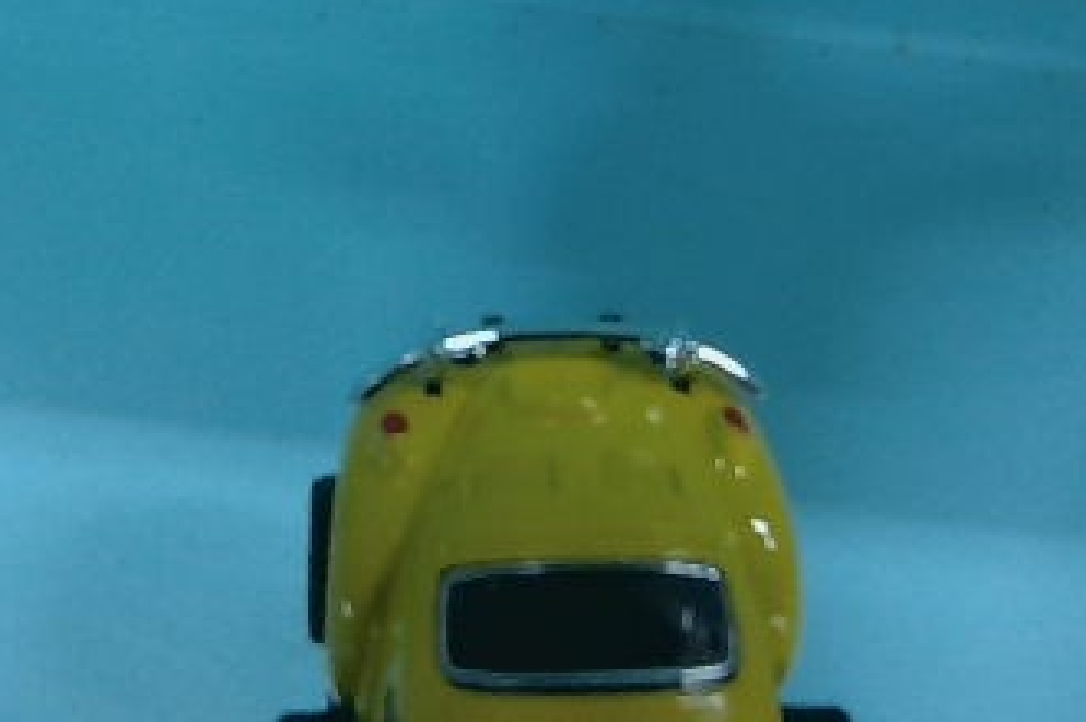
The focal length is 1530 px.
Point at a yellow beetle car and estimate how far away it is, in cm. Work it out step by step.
Pixel: (572, 677)
Edge pixels: (333, 680), (782, 680)
Apparent size = 782 − 333 = 449 px
True size ≈ 4.3 cm
Distance = focal length × true size / apparent size = 1530 × 4.3 / 449 = 14.7 cm
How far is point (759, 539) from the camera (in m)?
0.15
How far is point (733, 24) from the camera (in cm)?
19.9
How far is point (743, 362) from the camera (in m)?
0.20
